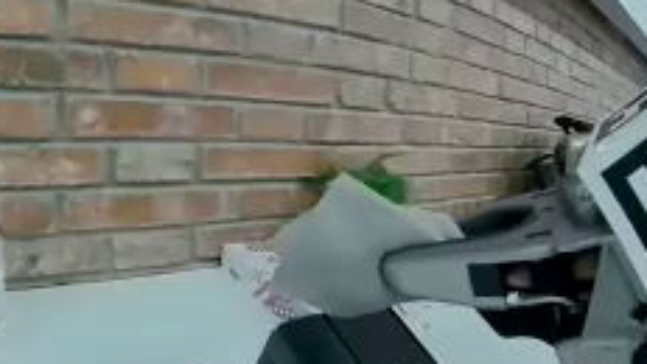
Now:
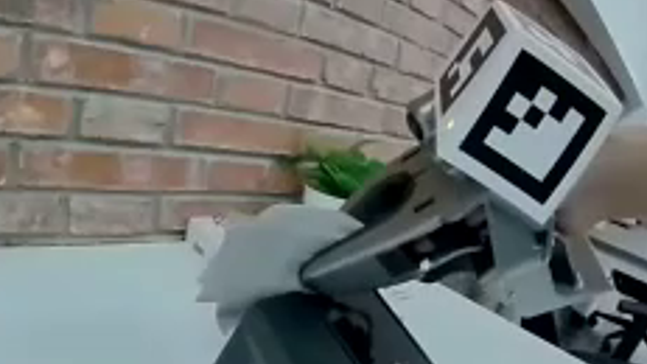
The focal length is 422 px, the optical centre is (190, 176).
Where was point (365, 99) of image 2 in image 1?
[383, 114]
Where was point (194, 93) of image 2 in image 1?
[217, 131]
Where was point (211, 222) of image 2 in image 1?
[243, 247]
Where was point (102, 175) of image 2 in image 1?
[139, 214]
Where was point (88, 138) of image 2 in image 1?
[123, 183]
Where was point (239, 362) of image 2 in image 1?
out of view
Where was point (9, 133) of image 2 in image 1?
[53, 185]
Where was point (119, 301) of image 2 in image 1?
[163, 328]
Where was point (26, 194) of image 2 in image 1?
[72, 238]
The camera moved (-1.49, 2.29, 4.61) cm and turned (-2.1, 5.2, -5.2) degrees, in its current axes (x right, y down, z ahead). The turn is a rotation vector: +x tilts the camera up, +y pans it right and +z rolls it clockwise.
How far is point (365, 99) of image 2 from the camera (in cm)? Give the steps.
Match in image 1: (383, 114)
Lens distortion: too large to triangulate
Depth ≈ 69.3 cm
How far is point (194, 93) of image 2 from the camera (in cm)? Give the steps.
Match in image 1: (217, 131)
Lens distortion: small
Without the rotation = (217, 131) rotated by (2.1, -5.2, 5.2) degrees = (183, 116)
Disparity in y = 116 - 93 = 23 px
Pixels from centre = 116 - 176 = -60 px
Depth = (focal length · move down - pixels from centre · move ahead) / disparity = (422 · 2.29 - (-60) · 4.61) / 23 = (966.38 - (-276.6)) / 23 = 1242.98 / 23 = 54.0 cm
